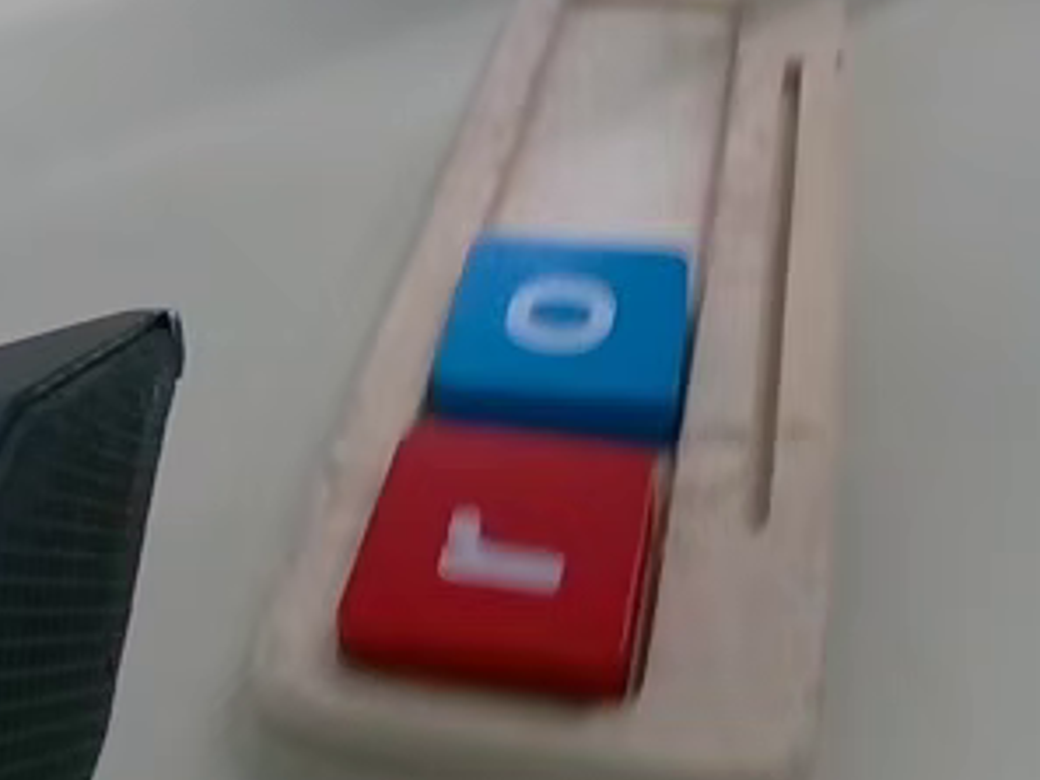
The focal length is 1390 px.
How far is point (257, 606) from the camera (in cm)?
16.0
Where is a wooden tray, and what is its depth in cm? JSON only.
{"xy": [653, 106], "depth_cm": 22.8}
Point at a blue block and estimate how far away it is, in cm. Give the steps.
Position in the image: (565, 334)
Endpoints: (444, 324), (685, 349)
Size in the image = √((685 - 444)² + (349 - 324)²) = 242 px
Physical size ≈ 3.0 cm
Distance = focal length · physical size / size in the image = 1390 · 3.0 / 242 = 17.2 cm
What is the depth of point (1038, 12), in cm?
26.1
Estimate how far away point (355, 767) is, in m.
0.144
